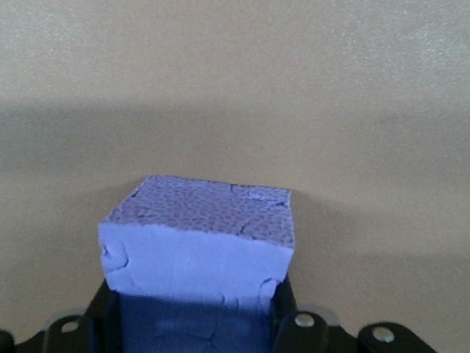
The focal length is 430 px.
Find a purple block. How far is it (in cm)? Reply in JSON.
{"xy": [198, 250], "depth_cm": 12.8}
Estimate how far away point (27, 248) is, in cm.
19.8
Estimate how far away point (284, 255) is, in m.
0.13
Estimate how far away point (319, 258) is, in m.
0.18
